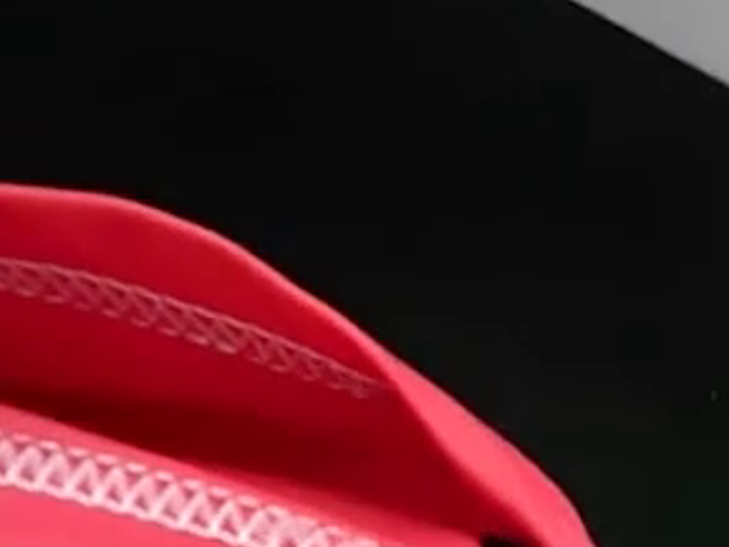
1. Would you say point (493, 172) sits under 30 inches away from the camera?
Yep
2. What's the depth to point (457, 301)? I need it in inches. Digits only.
12.7
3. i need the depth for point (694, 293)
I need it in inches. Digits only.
13.2
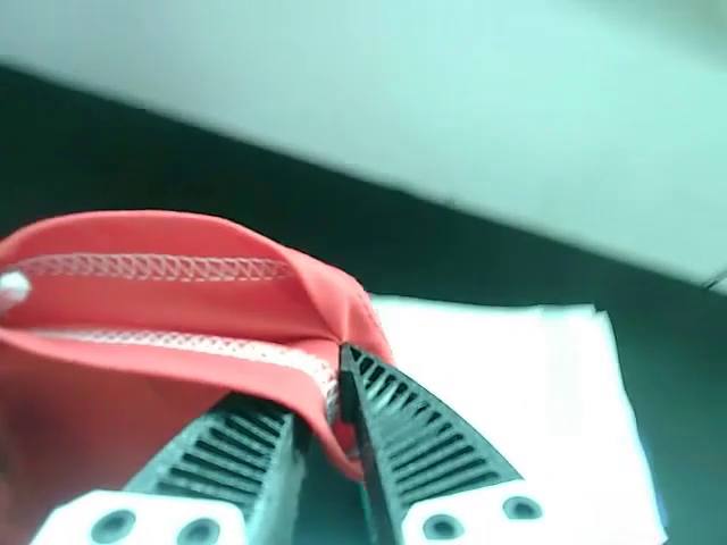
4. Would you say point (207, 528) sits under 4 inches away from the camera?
Yep
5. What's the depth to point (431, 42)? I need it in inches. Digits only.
15.5
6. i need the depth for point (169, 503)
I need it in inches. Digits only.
2.9
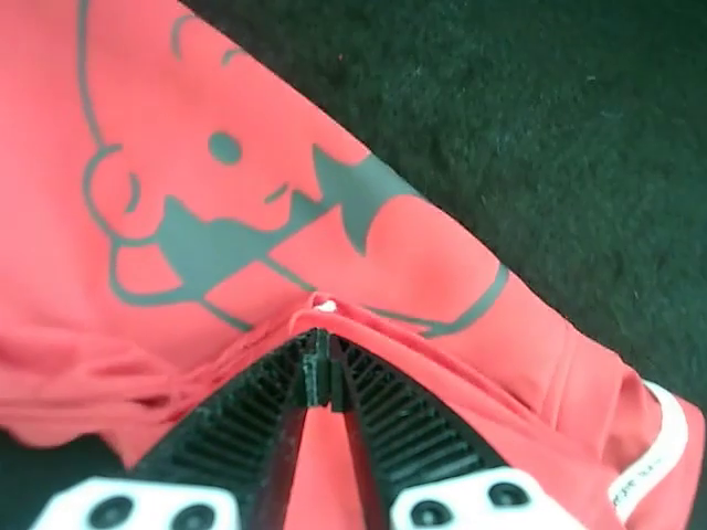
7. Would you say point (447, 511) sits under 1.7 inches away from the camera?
Nope
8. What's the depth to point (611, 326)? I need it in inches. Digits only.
6.7
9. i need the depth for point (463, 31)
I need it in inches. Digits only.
6.3
